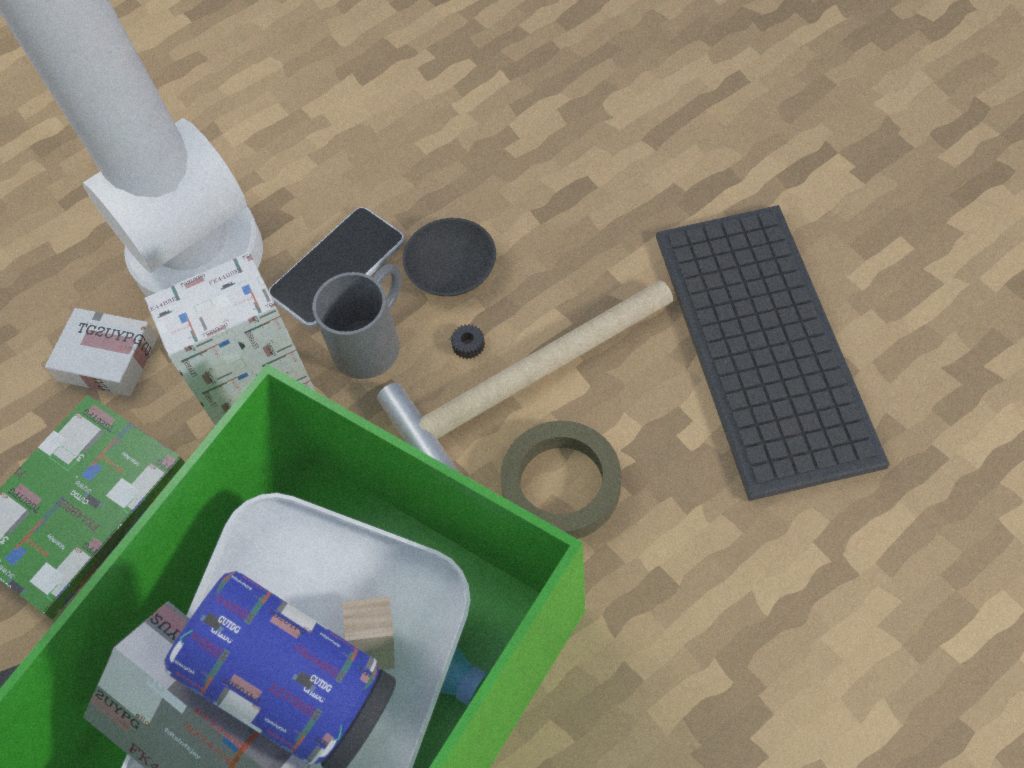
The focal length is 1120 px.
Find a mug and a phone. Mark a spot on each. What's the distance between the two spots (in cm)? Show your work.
Mug: pixel (353, 312), depth ≈ 111.2 cm
Phone: pixel (335, 256), depth ≈ 116.3 cm
Difference across the image ≈ 6.6 cm
Depth difference = 116.3 - 111.2 = 5.1 cm
Straight-line distance = √(difference across the image² + depth difference²) = √(6.6² + 5.1²) = 8.3 cm
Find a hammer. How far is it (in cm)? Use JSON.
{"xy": [514, 375], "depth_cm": 106.1}
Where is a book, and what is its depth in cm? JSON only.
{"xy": [77, 502], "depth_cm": 103.5}
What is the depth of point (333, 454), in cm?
100.1
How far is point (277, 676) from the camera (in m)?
0.745
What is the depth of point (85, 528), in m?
1.022
